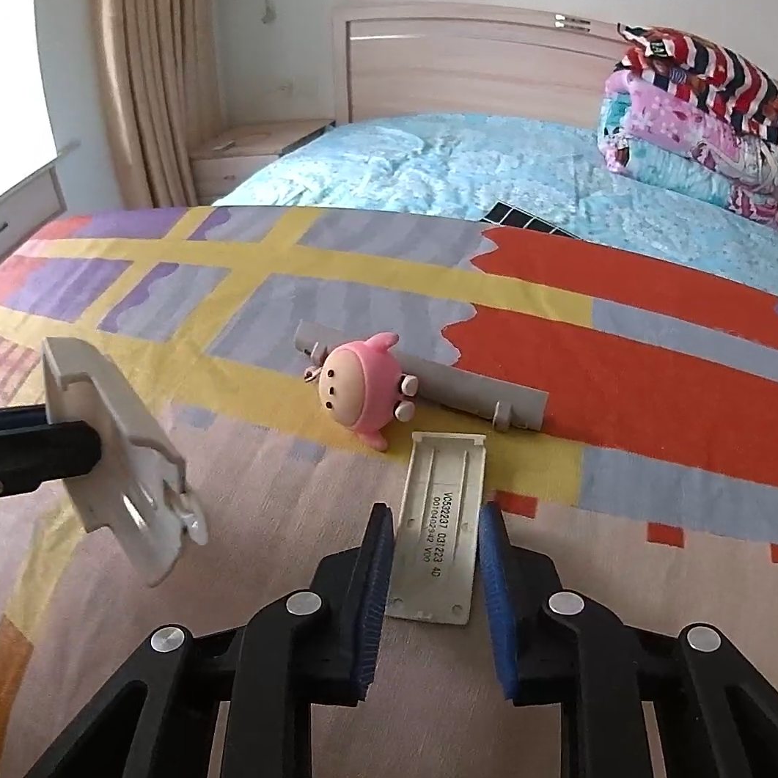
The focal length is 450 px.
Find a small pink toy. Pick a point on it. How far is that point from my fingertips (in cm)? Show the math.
Where the fingertips would meet: pixel (446, 537), depth ≈ 12.9 cm
Small pink toy: pixel (364, 389), depth ≈ 11.7 cm
Ahead = object depth - fingertip depth = 11.7 - 12.9 = -1.2 cm
Right of the fingertips ≈ -2.1 cm
Down from the fingertips ≈ -4.3 cm
Distance = sqrt(ahead^2 + right^2 + down^2) = sqrt((-1.2)^2 + (-2.1)^2 + (-4.3)^2) = 4.9 cm
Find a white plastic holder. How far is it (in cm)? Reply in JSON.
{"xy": [144, 524], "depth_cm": 8.0}
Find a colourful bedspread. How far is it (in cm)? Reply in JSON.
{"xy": [739, 461], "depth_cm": 12.4}
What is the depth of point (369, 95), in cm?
121.4
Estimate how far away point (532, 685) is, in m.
0.06
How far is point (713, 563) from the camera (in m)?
0.10
